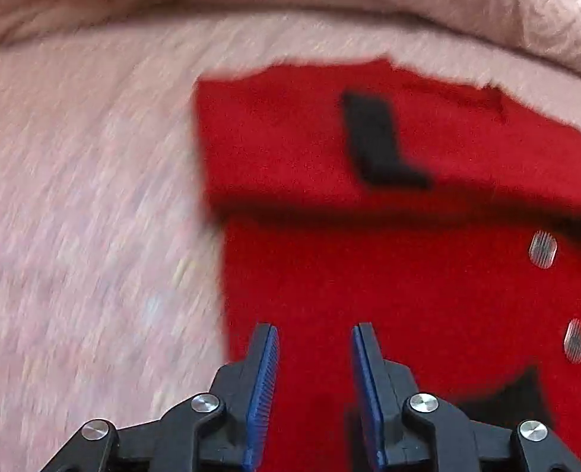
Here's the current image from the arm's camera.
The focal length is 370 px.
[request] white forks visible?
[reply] Nope
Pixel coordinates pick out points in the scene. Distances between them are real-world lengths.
[request] What is the direct line distance between pixel <469, 196> and pixel <243, 224>? Reply in plain English.
[reply] Pixel <469, 196> and pixel <243, 224> are 5.4 inches apart.
[request] depth from camera for the pink bedsheet at <19, 257>
Reply in plain English. Answer "not visible" if you can't see it.
[reply] Judging by eye, the pink bedsheet at <19, 257> is 6.6 inches from the camera.
[request] Pixel <131, 183> is how far from the camera? Reply in plain English.
[reply] Pixel <131, 183> has a depth from the camera of 8.4 inches.
[request] Locate the small red cardigan and estimate the distance from the camera (inches). Answer "not visible" if you can't see it.
[reply] <433, 269>, 7.6 inches
